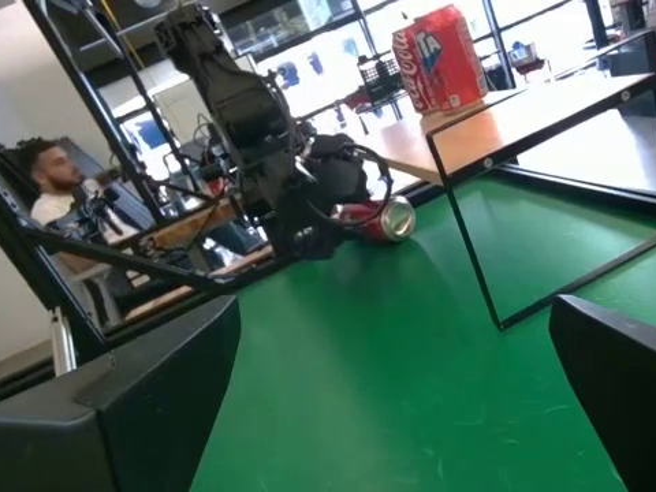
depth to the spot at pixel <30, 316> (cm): 272.7
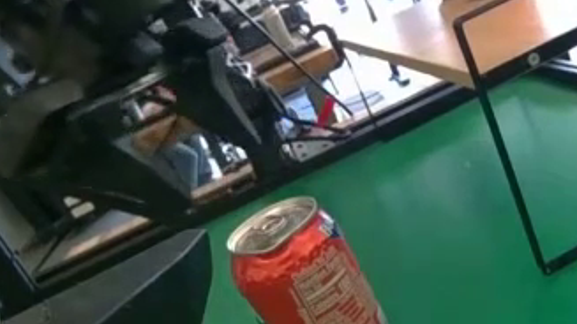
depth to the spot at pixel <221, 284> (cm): 59.1
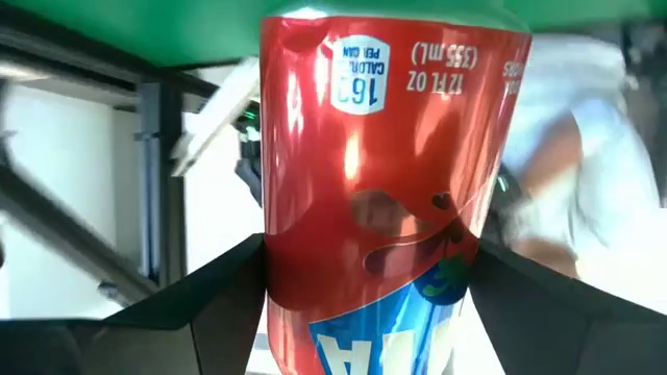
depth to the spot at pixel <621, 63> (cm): 25.8
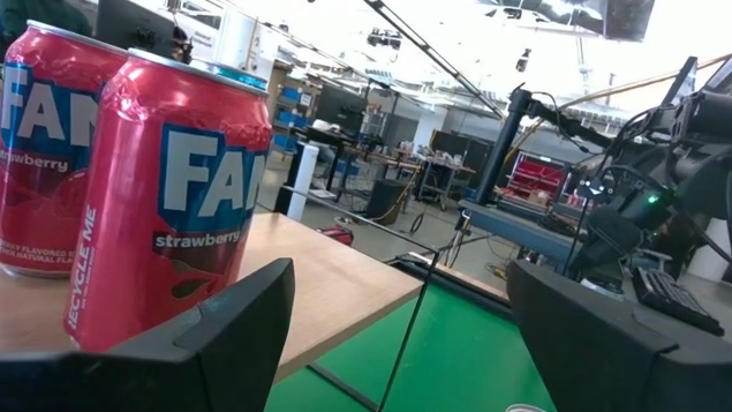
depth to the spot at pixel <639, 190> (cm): 46.8
